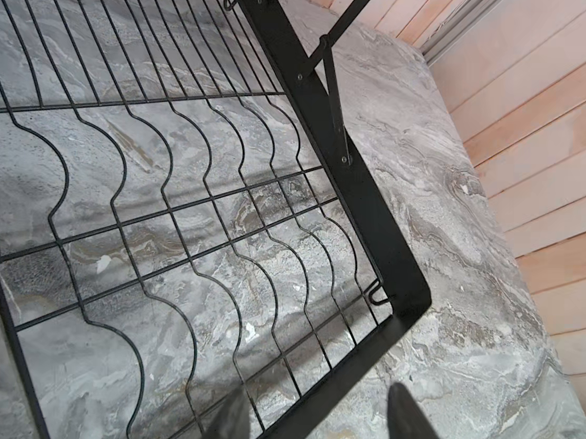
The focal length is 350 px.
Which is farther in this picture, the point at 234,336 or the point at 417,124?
the point at 417,124

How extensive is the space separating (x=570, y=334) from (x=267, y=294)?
0.59 metres

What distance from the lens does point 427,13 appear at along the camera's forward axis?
67.5cm

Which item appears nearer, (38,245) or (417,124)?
(38,245)

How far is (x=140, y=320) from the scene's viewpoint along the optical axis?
25.4cm

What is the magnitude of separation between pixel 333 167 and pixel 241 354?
0.19 metres

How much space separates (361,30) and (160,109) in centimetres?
43.4

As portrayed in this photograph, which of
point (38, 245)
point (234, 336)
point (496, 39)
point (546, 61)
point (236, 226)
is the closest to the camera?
point (38, 245)

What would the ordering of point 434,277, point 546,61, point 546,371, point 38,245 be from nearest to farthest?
point 38,245
point 434,277
point 546,371
point 546,61

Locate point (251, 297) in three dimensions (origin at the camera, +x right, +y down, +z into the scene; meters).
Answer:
(-0.033, 0.061, 0.303)

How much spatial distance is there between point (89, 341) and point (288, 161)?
0.23m

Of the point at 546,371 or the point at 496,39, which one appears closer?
the point at 546,371

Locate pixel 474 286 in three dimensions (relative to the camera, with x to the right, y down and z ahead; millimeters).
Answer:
(261, 90, 491)

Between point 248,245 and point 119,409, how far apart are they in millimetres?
141

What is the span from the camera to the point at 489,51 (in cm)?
67.0

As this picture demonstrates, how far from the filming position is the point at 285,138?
394mm

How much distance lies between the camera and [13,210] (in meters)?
0.24

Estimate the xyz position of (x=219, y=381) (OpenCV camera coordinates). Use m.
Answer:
(-0.052, 0.109, 0.266)

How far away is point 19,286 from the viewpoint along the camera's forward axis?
227mm

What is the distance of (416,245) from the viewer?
0.45 meters

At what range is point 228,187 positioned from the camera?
32.9 centimetres

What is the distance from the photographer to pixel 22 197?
0.801 ft

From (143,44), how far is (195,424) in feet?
1.00
